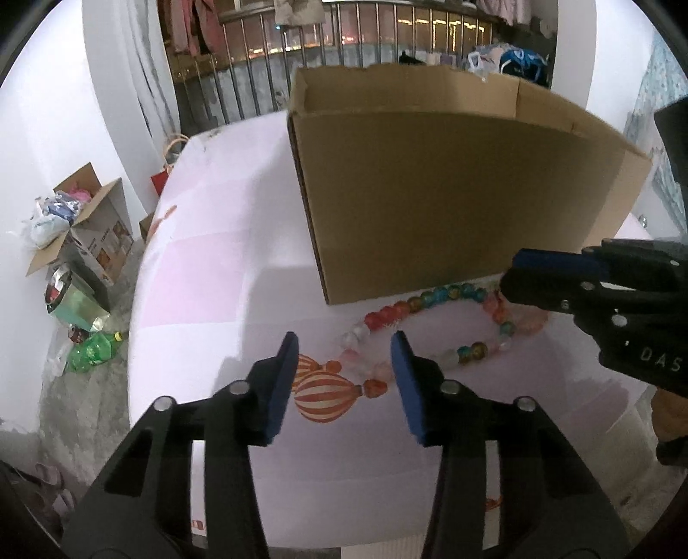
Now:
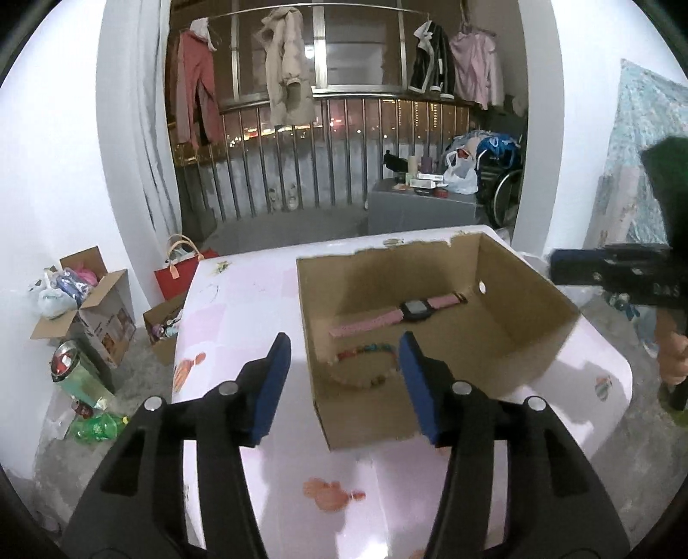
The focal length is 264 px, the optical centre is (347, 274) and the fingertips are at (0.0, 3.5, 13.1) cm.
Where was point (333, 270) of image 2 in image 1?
[342, 85]
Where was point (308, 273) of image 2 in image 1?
[310, 81]
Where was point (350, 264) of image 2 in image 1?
[363, 82]
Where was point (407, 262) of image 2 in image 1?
[435, 88]
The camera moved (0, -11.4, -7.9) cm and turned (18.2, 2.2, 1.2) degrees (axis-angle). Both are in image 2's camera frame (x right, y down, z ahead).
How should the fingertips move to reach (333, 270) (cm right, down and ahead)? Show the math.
Same point in image 1: (342, 85)
Lens distortion: too large to triangulate
Depth ≈ 35.6 cm
Right of the camera = (x - centre x) * depth / focal length = (333 - 347) * 35.6 / 264 = -1.9 cm
Down from the camera = (y - centre y) * depth / focal length = (270 - 274) * 35.6 / 264 = -0.5 cm
From the fingertips = (right, down, depth) - fingertips = (-1.9, -0.5, 35.6) - (0.0, 3.5, 13.1) = (-1.9, -4.0, 22.5) cm
Between the fingers? no
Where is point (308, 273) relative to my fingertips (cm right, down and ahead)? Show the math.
Same point in image 1: (310, 81)
Lens distortion: too large to triangulate
Depth ≈ 35.0 cm
Right of the camera = (x - centre x) * depth / focal length = (308 - 347) * 35.0 / 264 = -5.2 cm
Down from the camera = (y - centre y) * depth / focal length = (273 - 274) * 35.0 / 264 = -0.1 cm
From the fingertips = (right, down, depth) - fingertips = (-5.2, -0.1, 35.0) - (0.0, 3.5, 13.1) = (-5.2, -3.6, 21.9) cm
Between the fingers? no
